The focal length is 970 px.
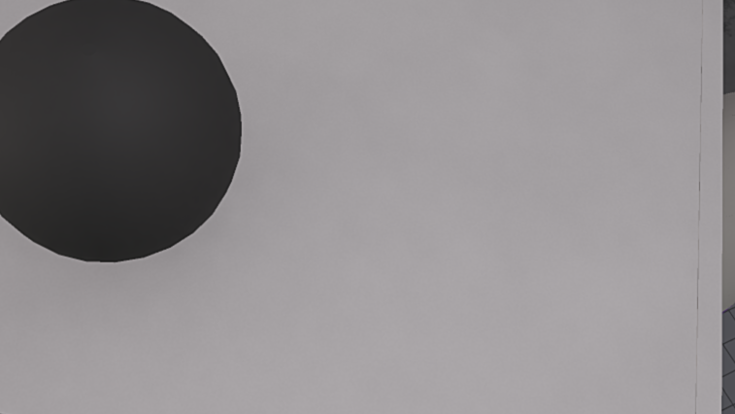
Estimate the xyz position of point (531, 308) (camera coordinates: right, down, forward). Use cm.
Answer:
(4.7, 2.9, 27.8)

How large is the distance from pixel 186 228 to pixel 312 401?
0.190ft

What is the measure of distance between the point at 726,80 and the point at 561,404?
1616mm

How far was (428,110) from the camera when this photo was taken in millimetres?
307

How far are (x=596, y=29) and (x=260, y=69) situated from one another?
0.115 meters

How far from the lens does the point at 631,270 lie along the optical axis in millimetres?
287

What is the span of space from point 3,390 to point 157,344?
1.62 inches

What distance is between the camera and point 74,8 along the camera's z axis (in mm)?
232

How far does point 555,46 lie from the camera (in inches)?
12.77

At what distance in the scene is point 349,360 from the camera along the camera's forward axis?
0.872ft

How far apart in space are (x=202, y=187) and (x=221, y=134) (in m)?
0.014

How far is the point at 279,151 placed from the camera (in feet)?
0.967

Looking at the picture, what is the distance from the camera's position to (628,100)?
1.039 feet

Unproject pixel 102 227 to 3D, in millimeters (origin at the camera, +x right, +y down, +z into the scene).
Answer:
(-63, 5, 229)

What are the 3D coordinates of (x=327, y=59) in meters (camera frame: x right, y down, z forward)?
(-0.013, -0.048, 0.312)

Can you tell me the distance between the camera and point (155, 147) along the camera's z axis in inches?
8.80

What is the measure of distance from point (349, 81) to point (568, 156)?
7.3 cm

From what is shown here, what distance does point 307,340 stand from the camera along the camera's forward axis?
26.7 centimetres
